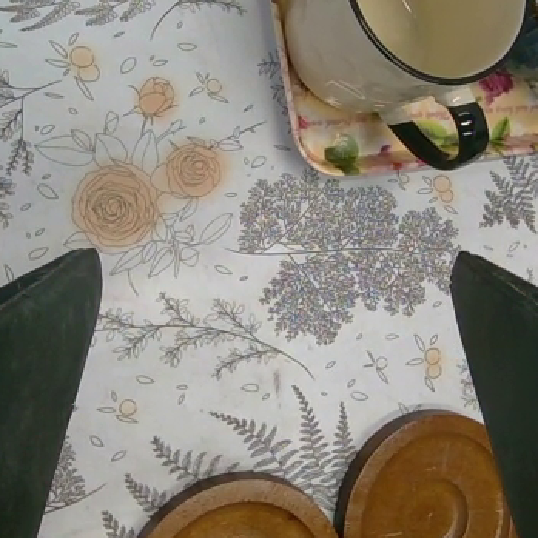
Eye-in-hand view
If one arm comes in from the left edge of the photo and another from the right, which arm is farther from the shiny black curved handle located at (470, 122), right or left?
left

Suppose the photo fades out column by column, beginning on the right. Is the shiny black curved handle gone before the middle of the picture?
yes

